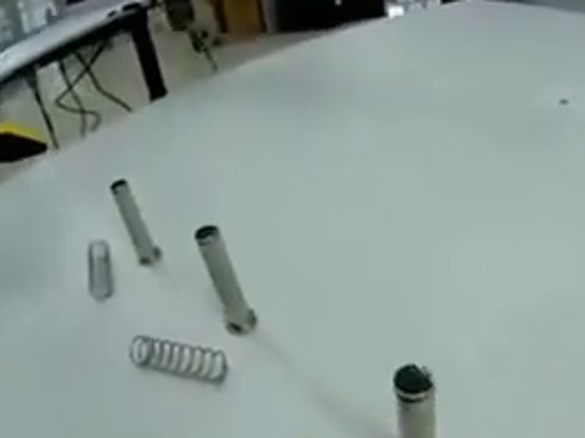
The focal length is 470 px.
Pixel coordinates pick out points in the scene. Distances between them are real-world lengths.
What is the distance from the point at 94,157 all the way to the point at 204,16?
4380 mm

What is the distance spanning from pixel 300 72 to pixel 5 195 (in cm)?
41.9

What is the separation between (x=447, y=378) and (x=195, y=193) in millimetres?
257

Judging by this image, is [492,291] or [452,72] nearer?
[492,291]

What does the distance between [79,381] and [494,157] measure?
12.39 inches

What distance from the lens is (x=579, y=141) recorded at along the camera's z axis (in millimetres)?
332

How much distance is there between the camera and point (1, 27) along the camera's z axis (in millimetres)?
3920

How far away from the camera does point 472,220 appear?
0.881 ft

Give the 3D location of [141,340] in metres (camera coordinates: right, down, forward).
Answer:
(-0.079, 0.061, 0.230)

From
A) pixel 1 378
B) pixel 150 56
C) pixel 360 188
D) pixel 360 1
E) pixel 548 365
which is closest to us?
pixel 548 365

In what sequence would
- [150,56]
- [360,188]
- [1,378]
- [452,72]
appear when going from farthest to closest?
1. [150,56]
2. [452,72]
3. [360,188]
4. [1,378]

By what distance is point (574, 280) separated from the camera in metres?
0.207

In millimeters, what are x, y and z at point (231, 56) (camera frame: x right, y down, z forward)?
(-567, -1456, 4060)

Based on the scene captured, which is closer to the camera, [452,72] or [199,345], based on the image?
[199,345]

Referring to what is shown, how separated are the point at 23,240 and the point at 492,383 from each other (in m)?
0.402

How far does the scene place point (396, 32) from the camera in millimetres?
780

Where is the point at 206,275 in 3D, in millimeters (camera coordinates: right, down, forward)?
(-51, 33, 277)

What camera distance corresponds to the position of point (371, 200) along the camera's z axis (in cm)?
30.9

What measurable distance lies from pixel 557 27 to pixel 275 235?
0.724 meters

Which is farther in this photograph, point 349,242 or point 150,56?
point 150,56

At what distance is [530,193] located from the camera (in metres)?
0.281

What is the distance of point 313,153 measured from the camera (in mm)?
393

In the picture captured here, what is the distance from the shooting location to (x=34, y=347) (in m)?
0.256
